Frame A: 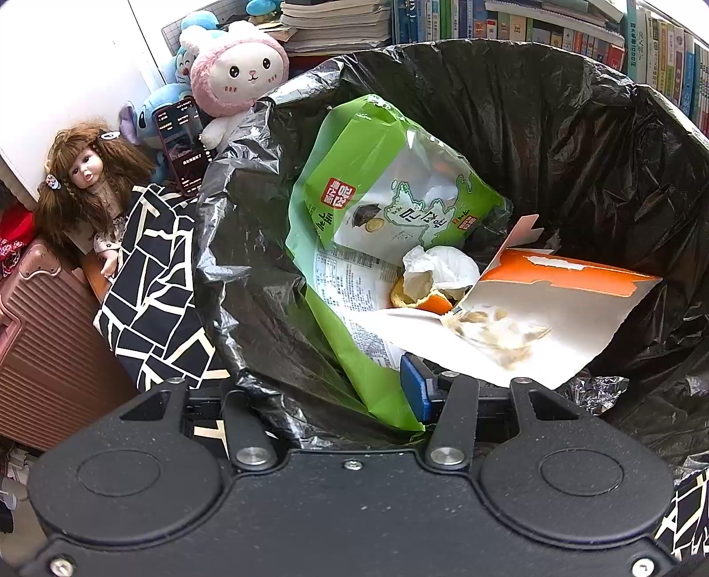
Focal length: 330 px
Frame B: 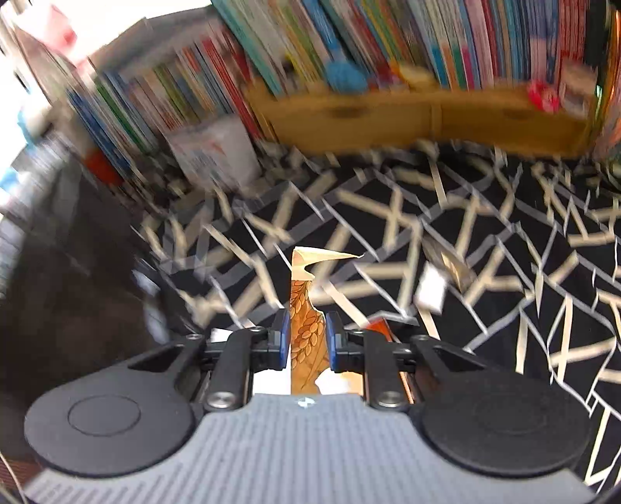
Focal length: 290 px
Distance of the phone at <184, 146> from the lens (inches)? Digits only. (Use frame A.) 18.3
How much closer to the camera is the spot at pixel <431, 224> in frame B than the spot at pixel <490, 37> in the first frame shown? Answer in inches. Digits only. 1.9
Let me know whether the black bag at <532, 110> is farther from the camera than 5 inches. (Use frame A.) yes
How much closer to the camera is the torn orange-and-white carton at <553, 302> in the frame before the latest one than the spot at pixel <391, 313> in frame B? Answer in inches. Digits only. 3.5
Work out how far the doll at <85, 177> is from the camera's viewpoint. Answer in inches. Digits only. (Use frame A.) 14.9
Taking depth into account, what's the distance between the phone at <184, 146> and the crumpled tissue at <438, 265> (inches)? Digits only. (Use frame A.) 18.0
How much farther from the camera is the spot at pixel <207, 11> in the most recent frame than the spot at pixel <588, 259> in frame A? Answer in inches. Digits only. 2.8
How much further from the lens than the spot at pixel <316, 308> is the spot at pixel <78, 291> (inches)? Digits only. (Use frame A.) 12.6
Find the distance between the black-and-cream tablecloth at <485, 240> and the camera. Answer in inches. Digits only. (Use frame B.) 10.5
